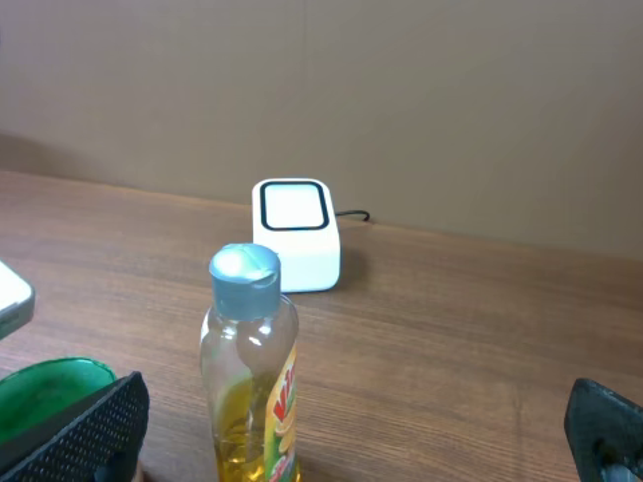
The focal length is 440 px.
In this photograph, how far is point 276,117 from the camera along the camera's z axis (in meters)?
0.62

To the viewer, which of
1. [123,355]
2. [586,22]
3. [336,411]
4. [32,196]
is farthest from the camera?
[32,196]

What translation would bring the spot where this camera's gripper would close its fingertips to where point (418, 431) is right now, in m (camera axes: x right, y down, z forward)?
(0.063, 0.103, 0.213)

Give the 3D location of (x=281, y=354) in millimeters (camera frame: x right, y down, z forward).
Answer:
(-18, 53, 208)

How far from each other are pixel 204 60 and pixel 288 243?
32.9cm

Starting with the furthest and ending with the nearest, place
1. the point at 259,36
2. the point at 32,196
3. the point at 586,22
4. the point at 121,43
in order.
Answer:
the point at 32,196
the point at 121,43
the point at 259,36
the point at 586,22

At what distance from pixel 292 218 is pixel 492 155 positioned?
0.28 m

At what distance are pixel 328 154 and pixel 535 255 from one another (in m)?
0.32

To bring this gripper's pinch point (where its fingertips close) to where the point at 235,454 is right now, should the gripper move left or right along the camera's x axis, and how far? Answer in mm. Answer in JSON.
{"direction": "left", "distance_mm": 51}

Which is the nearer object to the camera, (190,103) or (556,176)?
(556,176)

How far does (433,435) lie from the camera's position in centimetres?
30.4

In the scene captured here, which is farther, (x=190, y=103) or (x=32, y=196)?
(x=32, y=196)

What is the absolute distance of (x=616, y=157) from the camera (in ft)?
1.67

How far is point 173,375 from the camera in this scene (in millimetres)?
356

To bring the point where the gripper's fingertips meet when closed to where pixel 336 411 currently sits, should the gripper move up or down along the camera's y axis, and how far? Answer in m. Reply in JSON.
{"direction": "down", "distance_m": 0.093}

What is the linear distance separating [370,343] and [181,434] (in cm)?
17.1

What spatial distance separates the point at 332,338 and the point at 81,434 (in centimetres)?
33.3

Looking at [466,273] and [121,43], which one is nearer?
[466,273]

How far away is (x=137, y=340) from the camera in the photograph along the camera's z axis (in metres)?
0.39

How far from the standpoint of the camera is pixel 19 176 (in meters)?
0.77

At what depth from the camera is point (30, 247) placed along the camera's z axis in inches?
21.46

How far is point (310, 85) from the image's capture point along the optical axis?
1.923 feet

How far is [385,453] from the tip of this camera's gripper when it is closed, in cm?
22.9

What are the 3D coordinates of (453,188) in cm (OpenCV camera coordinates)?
(18.3, -7.3, 58.8)

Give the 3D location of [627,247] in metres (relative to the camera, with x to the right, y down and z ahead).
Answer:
(0.415, 0.008, 0.552)

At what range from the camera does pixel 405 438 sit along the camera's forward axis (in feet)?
0.99

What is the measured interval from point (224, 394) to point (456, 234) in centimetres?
47.4
